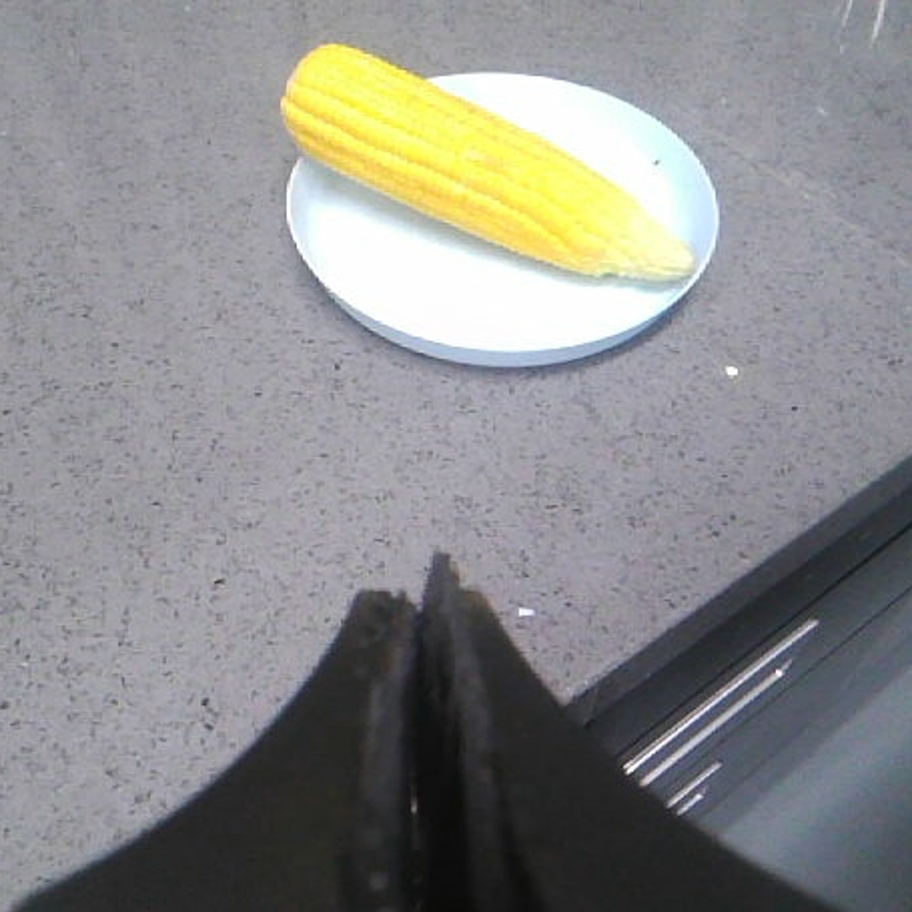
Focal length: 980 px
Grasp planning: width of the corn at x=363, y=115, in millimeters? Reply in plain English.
The real width of the corn at x=363, y=115 is roughly 45 millimeters.
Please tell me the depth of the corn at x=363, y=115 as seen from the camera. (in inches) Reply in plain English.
In camera coordinates, the corn at x=363, y=115 has a depth of 15.7 inches.
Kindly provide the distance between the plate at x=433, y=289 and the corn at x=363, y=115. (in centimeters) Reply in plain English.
A string stretched from the plate at x=433, y=289 to the corn at x=363, y=115 would measure 7.5 centimeters.
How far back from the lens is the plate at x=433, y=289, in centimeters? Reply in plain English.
The distance between the lens and the plate at x=433, y=289 is 41.0 centimeters.
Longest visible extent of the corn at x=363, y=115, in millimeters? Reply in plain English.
Along its longest axis, the corn at x=363, y=115 measures 181 millimeters.
